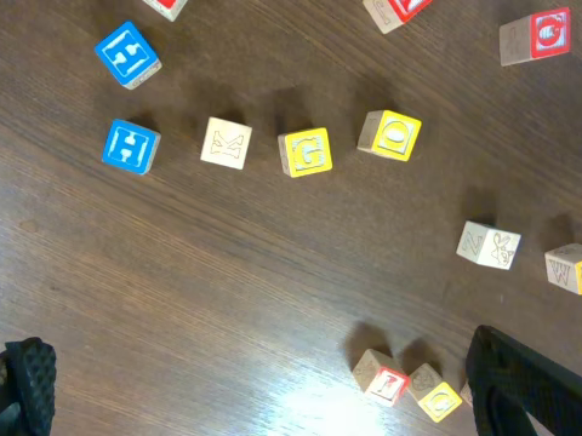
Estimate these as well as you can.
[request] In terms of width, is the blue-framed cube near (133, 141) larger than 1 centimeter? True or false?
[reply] True
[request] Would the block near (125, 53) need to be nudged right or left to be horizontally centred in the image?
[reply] Right
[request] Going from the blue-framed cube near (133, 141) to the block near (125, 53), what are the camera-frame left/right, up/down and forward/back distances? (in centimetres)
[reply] Left by 0.2 centimeters, then up by 5.5 centimeters, then back by 1.2 centimeters
